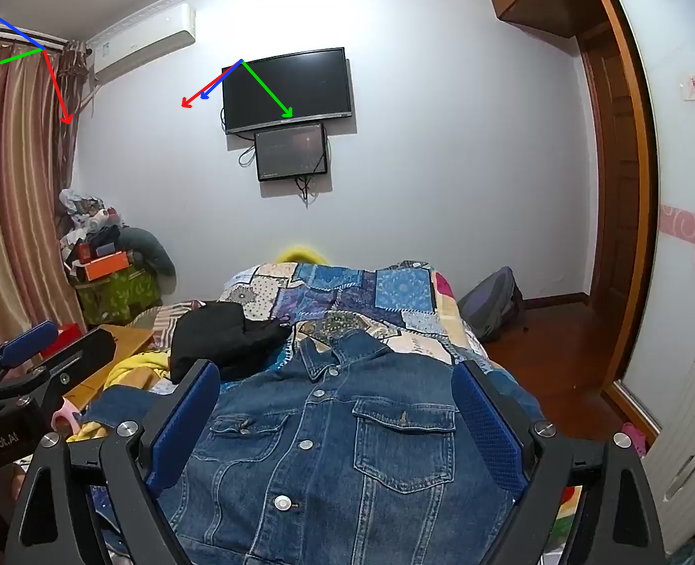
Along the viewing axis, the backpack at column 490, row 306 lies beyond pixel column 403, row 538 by 1.33 m.
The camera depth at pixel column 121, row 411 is 0.46 m.
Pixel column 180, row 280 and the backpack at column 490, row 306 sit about 1.89 m from each other.
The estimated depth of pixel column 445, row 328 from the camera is 0.86 m.
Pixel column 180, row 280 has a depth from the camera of 1.81 m.
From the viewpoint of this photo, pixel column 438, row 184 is 1.65 m away.
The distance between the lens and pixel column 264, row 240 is 1.75 m.
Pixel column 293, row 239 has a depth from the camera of 1.75 m.
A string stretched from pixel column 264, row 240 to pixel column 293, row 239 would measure 0.17 m.
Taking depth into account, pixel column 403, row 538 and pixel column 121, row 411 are 0.57 m apart.
